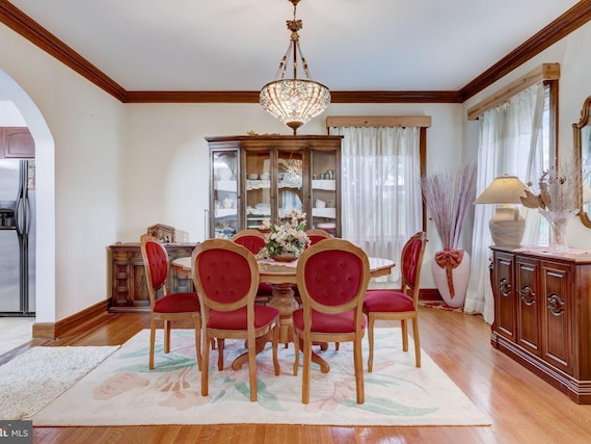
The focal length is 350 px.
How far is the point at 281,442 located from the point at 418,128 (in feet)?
13.2

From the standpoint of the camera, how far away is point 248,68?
376 centimetres

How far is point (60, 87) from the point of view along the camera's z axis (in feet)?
10.9

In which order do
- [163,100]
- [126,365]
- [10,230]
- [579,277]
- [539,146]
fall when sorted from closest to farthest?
[579,277], [126,365], [539,146], [10,230], [163,100]

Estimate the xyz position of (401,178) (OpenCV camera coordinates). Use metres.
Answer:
(1.37, -0.57, 4.54)

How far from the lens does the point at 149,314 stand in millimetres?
4097

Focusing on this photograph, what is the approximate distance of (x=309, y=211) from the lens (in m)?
4.22

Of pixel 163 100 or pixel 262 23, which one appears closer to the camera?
pixel 262 23

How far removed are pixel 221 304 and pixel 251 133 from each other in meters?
2.64

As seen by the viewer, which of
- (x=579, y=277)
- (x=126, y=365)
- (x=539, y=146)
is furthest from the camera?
(x=539, y=146)

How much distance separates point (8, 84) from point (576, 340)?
4.45m

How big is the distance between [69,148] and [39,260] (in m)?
1.11

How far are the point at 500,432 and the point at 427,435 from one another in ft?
1.26

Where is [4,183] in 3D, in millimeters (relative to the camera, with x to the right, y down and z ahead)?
(-3169, -420, 3787)

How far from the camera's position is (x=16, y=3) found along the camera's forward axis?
102 inches

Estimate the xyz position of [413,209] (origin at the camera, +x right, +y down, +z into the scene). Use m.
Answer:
(1.53, -0.16, 4.53)

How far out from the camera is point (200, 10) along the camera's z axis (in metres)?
2.67

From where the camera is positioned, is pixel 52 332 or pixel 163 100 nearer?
pixel 52 332

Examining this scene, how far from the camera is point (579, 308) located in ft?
6.97

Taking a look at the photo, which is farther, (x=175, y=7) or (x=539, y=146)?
(x=539, y=146)

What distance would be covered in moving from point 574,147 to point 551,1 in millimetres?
1099

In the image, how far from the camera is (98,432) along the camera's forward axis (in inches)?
71.3

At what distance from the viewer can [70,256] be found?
11.3 ft
